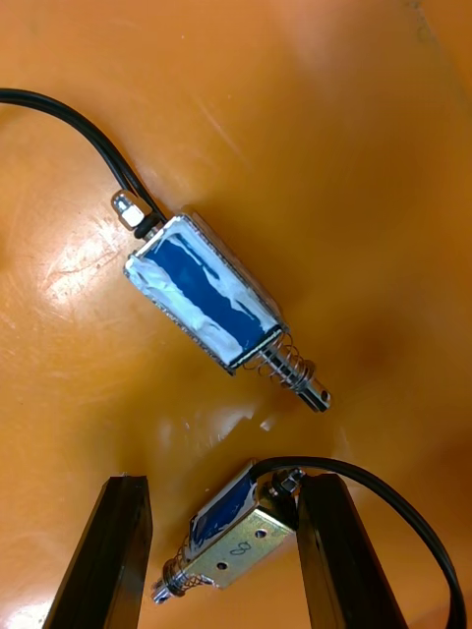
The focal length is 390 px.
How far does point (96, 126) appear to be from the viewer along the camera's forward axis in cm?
7.7

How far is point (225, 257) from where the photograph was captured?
0.232 feet

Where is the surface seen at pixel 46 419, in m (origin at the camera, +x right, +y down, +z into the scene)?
(-0.046, 0.029, 0.098)

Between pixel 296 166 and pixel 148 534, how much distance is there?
96 millimetres

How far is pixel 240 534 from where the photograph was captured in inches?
3.61

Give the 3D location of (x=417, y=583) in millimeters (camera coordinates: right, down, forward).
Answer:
(59, 86, 119)

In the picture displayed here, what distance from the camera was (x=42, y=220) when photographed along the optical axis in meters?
0.083

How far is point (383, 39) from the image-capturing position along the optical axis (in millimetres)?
74

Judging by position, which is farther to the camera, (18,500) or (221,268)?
(18,500)

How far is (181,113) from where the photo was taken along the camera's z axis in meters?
0.077

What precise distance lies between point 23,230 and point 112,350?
3.3cm

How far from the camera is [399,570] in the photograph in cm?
11.7

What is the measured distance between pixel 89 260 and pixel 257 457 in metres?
0.066

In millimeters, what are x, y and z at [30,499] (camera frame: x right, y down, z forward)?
(-54, 54, 106)

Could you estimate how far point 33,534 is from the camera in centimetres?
11.0

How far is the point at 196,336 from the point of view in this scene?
2.93 inches

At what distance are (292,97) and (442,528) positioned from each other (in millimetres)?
123

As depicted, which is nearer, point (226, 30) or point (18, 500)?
point (226, 30)

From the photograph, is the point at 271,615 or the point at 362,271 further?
the point at 271,615

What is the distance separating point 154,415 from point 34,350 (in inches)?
1.31

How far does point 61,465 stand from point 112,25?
0.338ft
